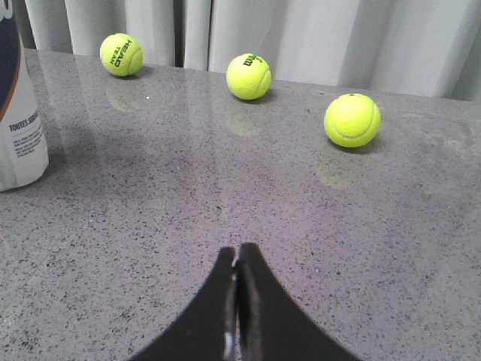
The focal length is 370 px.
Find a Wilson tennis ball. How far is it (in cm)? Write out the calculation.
Pixel: (353, 118)
Opposite edges: (324, 120), (381, 120)
Apparent size = 381 − 324 = 57 px
Actual size ≈ 6.7 cm
Distance = focal length × actual size / apparent size = 370 × 6.7 / 57 = 43.5 cm
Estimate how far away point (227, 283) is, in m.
0.088
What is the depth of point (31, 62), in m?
0.645
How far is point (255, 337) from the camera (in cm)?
6.9
